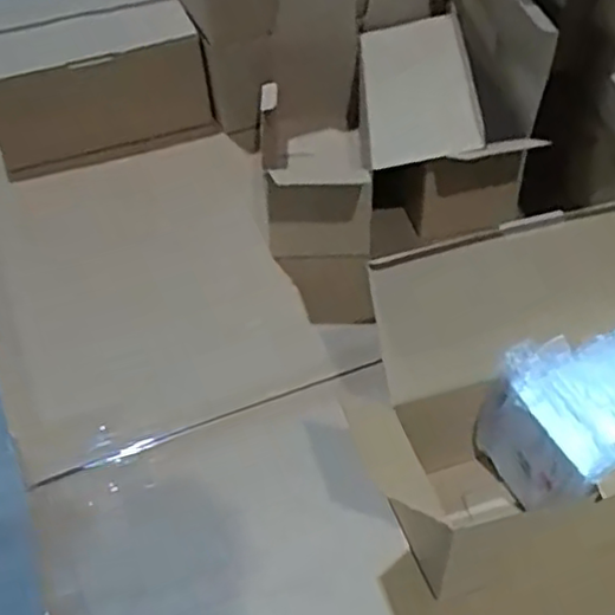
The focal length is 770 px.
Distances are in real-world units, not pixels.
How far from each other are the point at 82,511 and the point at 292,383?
0.590 ft

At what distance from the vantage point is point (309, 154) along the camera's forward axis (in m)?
0.811

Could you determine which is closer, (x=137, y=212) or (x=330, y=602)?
(x=330, y=602)

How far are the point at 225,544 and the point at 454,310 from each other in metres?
0.219

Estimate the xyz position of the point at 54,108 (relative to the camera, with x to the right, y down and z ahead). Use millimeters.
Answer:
(-244, -191, 780)

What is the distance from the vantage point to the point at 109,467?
1.813 ft

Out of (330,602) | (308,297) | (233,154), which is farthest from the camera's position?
(233,154)

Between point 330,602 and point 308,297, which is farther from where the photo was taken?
point 308,297

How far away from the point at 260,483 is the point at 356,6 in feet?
1.602

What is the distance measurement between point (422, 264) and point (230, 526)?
223 millimetres

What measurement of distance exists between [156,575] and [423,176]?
38.4cm

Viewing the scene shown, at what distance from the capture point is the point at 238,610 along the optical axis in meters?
0.482

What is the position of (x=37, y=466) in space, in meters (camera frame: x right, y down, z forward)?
(-0.198, 0.118, 0.569)

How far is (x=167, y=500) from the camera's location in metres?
0.537

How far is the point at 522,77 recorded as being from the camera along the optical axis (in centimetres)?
65.5

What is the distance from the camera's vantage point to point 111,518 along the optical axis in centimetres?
53.0

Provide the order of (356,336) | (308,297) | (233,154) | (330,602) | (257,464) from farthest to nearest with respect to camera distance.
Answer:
(233,154), (308,297), (356,336), (257,464), (330,602)

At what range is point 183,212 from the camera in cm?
82.6

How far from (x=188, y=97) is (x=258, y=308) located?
230 millimetres

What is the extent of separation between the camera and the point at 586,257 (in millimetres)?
482

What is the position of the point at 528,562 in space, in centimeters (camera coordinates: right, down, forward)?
(14.6, 16.9, 49.4)

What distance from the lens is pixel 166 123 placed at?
2.681 ft

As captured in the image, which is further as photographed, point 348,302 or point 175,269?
point 175,269
